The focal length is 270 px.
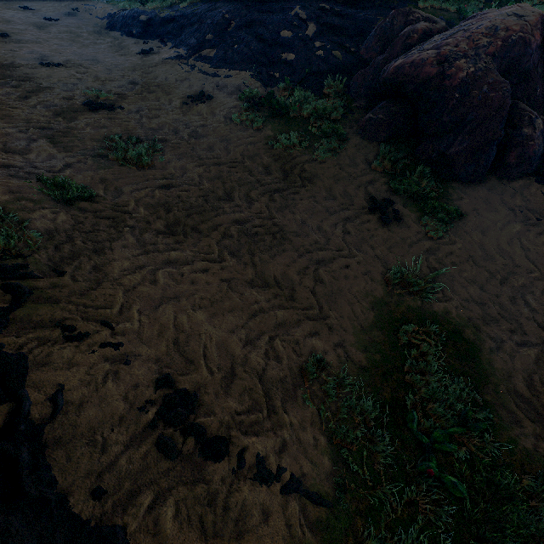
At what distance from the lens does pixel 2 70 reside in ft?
22.0

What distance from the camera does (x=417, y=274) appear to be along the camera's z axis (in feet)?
12.1

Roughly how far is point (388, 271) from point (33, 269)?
4.05 meters

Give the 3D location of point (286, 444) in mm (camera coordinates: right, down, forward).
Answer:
(100, 1154, 1824)

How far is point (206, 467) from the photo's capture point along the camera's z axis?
1.53m

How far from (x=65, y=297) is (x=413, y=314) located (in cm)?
364

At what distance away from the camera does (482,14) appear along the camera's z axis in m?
6.21

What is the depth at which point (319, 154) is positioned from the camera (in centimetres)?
605

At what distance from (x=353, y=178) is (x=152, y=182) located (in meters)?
3.87

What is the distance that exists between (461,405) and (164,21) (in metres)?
17.4

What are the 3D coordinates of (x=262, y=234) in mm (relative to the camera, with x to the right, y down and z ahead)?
(-143, -555, 3990)

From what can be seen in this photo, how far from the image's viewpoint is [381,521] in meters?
1.67

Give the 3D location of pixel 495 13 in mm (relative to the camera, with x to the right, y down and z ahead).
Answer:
(4883, -5642, 5930)

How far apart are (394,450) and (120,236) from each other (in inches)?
133

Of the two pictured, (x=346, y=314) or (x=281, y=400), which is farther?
(x=346, y=314)

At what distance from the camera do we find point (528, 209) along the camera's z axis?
5.30 metres

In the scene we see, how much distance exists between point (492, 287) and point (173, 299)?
447cm

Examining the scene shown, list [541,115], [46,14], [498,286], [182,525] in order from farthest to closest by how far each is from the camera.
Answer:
[46,14], [541,115], [498,286], [182,525]

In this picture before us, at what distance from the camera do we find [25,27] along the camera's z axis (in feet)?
35.6

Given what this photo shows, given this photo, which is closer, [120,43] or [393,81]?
[393,81]

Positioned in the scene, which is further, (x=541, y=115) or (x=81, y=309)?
(x=541, y=115)

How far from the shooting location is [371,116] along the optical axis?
669 centimetres

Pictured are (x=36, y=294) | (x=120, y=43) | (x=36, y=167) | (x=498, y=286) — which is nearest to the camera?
(x=36, y=294)
